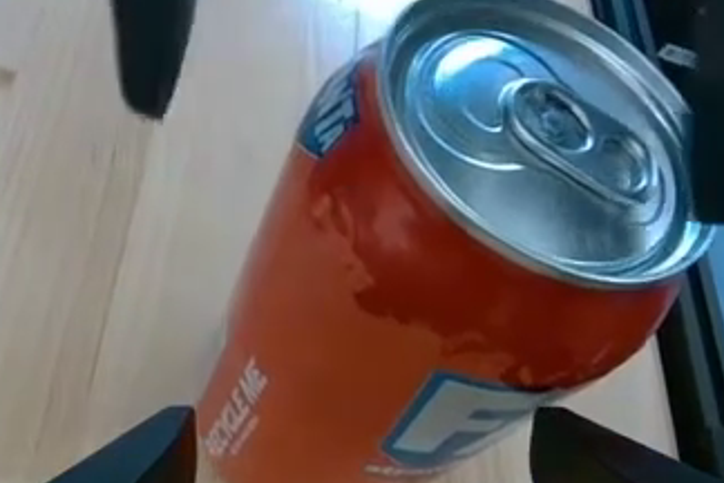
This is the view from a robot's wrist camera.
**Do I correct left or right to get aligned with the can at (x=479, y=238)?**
Right.

